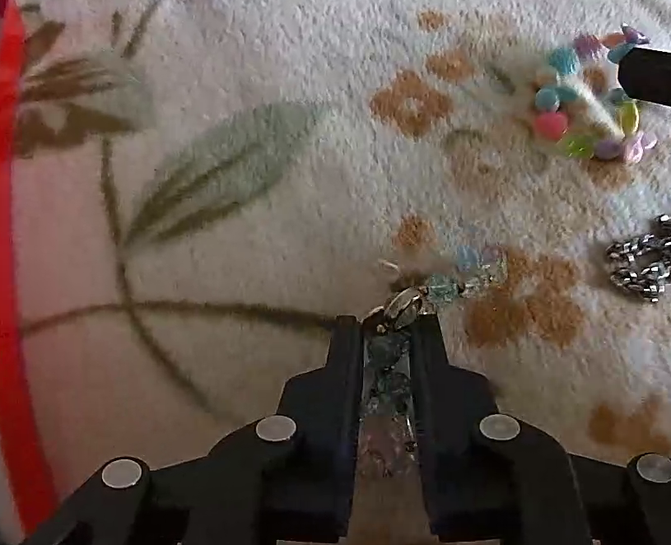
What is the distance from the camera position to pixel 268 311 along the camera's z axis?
0.460 ft

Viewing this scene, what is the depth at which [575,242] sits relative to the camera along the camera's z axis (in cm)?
15.1

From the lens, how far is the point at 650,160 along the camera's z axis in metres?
0.163

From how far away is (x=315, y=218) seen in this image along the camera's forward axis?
5.95 inches

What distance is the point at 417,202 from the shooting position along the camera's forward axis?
15.5 centimetres

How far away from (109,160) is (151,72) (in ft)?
0.128

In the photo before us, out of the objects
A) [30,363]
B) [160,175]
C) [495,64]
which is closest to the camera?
[30,363]

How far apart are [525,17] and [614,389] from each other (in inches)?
6.09

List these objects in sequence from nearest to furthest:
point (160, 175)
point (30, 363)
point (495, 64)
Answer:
1. point (30, 363)
2. point (160, 175)
3. point (495, 64)

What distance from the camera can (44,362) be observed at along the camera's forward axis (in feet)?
0.428

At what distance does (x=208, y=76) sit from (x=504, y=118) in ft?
0.353

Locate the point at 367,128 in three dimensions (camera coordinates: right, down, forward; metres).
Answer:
(0.010, -0.047, 0.163)

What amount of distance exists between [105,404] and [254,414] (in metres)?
0.042

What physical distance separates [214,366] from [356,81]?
10.7cm

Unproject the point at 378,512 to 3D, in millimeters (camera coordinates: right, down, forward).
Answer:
(9, 60, 117)

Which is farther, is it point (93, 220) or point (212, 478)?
point (93, 220)

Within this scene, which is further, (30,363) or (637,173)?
(637,173)

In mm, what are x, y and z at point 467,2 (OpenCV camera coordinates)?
(54, -112, 186)

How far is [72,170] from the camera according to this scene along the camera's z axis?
15.6 centimetres

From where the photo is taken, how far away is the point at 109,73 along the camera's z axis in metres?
0.170

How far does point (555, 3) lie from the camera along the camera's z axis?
0.189 m

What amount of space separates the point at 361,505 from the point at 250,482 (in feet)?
0.183

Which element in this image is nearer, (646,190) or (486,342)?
(486,342)
